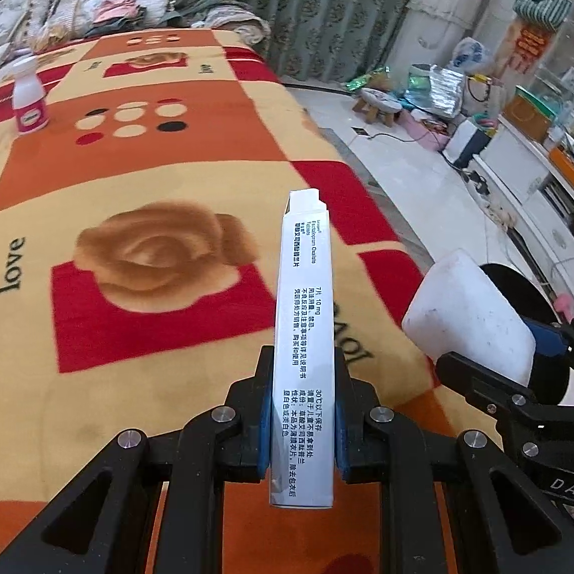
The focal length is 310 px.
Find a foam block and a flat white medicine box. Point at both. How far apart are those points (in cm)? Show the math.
Foam block: at (465, 317), depth: about 13.3 cm
Flat white medicine box: at (305, 317), depth: about 10.5 cm
Gap across the image: about 7.8 cm
Depth gap = 13.3 - 10.5 = 2.8 cm
Total distance = sqrt(gap across the image^2 + depth gap^2) = sqrt(7.8^2 + 2.8^2) = 8.3 cm
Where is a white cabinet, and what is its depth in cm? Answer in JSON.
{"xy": [536, 166], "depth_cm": 115.7}
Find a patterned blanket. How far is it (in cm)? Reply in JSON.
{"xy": [115, 196], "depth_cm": 23.0}
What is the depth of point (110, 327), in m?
0.17
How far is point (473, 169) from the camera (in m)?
1.53
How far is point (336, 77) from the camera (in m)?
1.94
